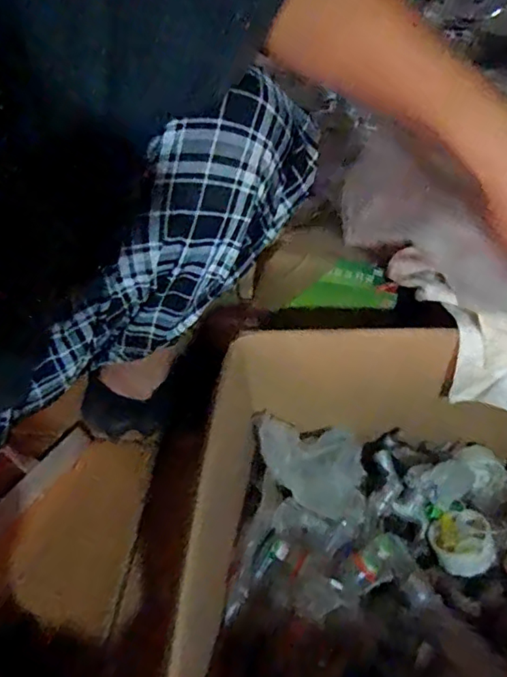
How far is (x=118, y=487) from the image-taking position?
0.689m

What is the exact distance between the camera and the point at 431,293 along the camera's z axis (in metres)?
0.477

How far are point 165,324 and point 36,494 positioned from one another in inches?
13.67

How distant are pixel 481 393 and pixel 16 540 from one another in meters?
0.537

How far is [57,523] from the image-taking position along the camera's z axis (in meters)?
0.671

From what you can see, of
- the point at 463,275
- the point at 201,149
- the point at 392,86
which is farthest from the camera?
the point at 463,275

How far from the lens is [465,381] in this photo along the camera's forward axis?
466mm

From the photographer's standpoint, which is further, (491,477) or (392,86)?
(491,477)

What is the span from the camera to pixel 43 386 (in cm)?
47.6

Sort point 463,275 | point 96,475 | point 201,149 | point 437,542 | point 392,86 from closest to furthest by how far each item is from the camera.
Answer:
point 392,86 < point 201,149 < point 463,275 < point 437,542 < point 96,475

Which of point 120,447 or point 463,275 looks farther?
point 120,447

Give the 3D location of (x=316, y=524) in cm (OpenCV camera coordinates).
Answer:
(6.2, 17.6, 52.1)

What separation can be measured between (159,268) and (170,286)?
0.018 metres

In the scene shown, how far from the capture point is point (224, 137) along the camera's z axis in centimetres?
36.2

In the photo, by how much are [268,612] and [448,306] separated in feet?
1.014

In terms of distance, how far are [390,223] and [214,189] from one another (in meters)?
0.123

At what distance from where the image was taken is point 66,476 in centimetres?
69.0

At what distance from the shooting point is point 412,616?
47.4 centimetres

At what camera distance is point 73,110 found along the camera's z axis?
1.157 feet

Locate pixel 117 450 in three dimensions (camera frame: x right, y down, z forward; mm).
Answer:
(-165, 137, 702)

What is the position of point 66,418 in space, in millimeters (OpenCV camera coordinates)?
(-228, 97, 705)

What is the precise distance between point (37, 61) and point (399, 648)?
0.513 metres
